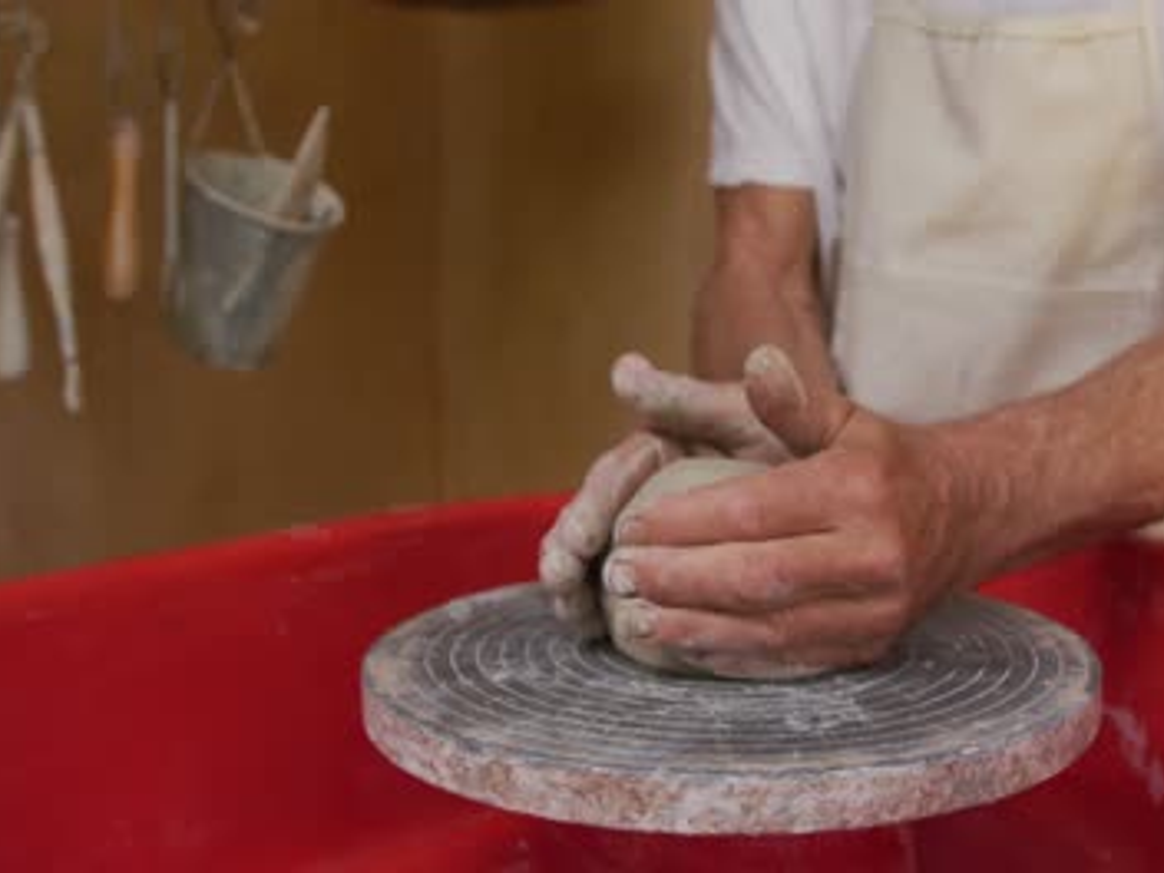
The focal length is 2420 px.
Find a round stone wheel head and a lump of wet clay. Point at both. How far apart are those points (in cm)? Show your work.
Round stone wheel head: at (729, 732), depth ≈ 93.8 cm
Lump of wet clay: at (646, 497), depth ≈ 97.4 cm
Offset in the image plane ≈ 9.6 cm
Depth offset = 97.4 - 93.8 = 3.6 cm
Straight-line distance = √(offset in the image plane² + depth offset²) = √(9.6² + 3.6²) = 10.3 cm
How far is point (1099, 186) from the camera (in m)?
1.28
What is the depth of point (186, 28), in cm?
161.3
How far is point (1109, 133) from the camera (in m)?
1.26
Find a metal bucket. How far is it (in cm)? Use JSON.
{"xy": [243, 259], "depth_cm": 142.5}
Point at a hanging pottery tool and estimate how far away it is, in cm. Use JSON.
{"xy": [51, 236], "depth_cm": 138.3}
